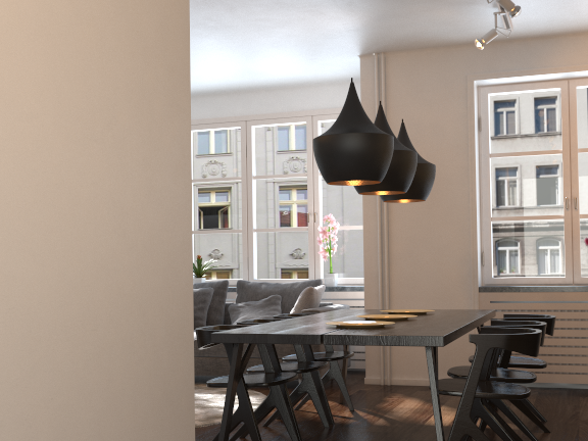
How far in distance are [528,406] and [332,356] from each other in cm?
127

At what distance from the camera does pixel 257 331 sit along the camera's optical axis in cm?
435

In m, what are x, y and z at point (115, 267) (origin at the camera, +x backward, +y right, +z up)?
(-2.20, -0.44, -0.12)

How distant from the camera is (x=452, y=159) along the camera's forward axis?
296 inches

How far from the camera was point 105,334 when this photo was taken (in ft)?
7.03

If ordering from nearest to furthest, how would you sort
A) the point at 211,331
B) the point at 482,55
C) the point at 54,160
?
the point at 54,160 < the point at 211,331 < the point at 482,55

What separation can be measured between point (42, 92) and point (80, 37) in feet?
0.73

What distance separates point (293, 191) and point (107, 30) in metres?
63.1

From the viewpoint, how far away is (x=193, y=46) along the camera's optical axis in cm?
730

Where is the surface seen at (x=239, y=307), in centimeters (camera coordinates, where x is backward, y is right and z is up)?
(-813, -50, -79)

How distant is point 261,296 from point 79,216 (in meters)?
6.22

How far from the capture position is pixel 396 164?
513cm

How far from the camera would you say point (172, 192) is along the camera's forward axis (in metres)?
2.53

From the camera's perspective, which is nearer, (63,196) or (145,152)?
(63,196)

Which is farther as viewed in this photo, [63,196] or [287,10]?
[287,10]

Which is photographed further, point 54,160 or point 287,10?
point 287,10

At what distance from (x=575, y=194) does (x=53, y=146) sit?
6156 millimetres

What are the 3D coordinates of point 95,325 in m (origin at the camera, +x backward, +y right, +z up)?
(-2.10, -0.47, -0.25)

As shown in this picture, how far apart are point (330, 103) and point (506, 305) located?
2.72m

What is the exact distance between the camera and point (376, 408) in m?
6.28

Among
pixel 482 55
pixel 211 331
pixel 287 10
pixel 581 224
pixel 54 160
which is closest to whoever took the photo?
pixel 54 160

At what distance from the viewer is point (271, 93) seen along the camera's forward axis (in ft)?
29.6

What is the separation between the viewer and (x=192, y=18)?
256 inches
